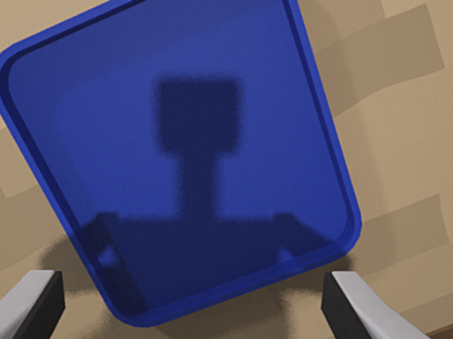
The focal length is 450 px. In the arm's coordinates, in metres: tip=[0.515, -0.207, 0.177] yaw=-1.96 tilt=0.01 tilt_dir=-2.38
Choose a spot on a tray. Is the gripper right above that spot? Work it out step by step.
Tray: at (181, 148)
Going straight down, the gripper lands at: (192, 172)
Error right in the picture ~ -0.006 m
Error up in the picture ~ 0.014 m
Picture right, in the arm's axes = (cos(yaw), sin(yaw)) = (cos(-1.96), sin(-1.96)) = (-0.379, -0.925)
Picture up, in the arm's axes = (-sin(yaw), cos(yaw)) = (0.925, -0.379)
Move = error right * picture right + error up * picture up = -0.006 * (-0.379, -0.925) + 0.014 * (0.925, -0.379) = (0.015, 0.000) m
Goal = tip + move = (0.515, -0.207) + (0.015, 0.000) = (0.530, -0.207) m
Distance to move = sqrt(0.015**2 + 0.000**2) = 0.015 m
Lined up (within 0.02 m)? 0.015 < 0.02, so yes
